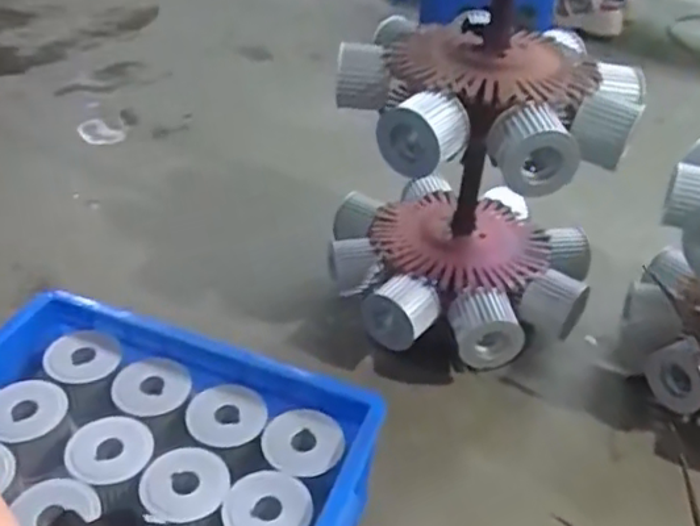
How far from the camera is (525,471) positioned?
33.22 inches

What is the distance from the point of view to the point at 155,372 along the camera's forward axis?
0.764 metres

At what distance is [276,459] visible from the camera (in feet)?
2.278

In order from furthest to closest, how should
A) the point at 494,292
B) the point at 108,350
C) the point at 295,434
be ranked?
the point at 494,292 → the point at 108,350 → the point at 295,434

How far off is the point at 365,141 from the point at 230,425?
29.63 inches

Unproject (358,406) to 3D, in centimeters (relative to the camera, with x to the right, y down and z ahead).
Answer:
(0.8, 13.9, 72.4)

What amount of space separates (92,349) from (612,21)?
1.486 meters

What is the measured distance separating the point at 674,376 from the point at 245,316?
54.1cm

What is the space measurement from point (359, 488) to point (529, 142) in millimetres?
355

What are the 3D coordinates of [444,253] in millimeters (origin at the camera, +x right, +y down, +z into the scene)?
(120, -13, 953)

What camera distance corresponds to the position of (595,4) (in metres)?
1.731

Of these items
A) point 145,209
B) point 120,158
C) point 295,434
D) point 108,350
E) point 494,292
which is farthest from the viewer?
point 120,158

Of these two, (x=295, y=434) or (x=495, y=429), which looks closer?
(x=295, y=434)

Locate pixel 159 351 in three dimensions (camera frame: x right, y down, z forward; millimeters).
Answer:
(-196, 92, 772)

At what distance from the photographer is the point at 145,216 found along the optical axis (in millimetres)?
1254

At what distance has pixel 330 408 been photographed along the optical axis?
73.2cm

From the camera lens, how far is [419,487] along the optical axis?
2.860 feet

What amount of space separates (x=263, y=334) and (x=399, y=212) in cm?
24.4

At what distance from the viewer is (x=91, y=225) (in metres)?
1.267

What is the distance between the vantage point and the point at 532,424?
89.2 centimetres

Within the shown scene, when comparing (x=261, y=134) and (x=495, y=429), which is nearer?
(x=495, y=429)

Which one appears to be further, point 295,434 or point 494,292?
point 494,292

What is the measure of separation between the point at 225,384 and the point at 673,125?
1063 mm
